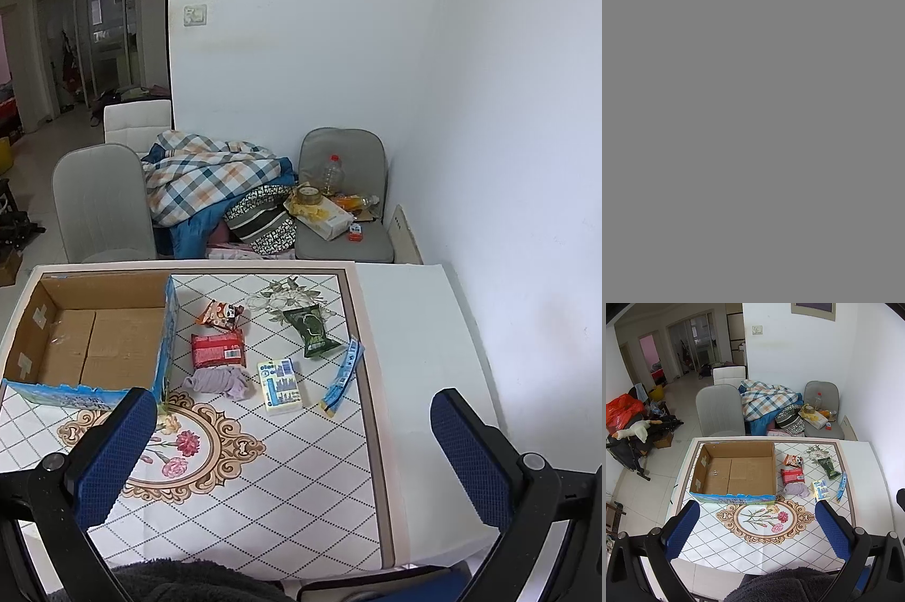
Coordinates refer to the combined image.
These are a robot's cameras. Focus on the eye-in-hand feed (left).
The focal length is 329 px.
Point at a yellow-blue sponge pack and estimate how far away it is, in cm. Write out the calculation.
Pixel: (281, 386)
Edges: (262, 389), (297, 380)
Apparent size = √((297 − 262)² + (389 − 380)²) = 36 px
Actual size ≈ 6.3 cm
Distance from the camera = focal length × actual size ÷ apparent size = 329 × 6.3 ÷ 36 = 57.6 cm
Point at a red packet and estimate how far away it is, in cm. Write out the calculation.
Pixel: (219, 349)
Edges: (191, 351), (244, 348)
Apparent size = √((244 − 191)² + (351 − 348)²) = 53 px
Actual size ≈ 10.4 cm
Distance from the camera = focal length × actual size ÷ apparent size = 329 × 10.4 ÷ 53 = 64.6 cm
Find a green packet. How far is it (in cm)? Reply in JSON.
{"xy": [310, 332], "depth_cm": 63.1}
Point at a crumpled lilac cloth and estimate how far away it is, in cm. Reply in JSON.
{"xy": [219, 382], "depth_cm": 59.0}
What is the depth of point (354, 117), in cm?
123.3
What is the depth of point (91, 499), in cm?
6.0
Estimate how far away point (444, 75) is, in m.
0.820
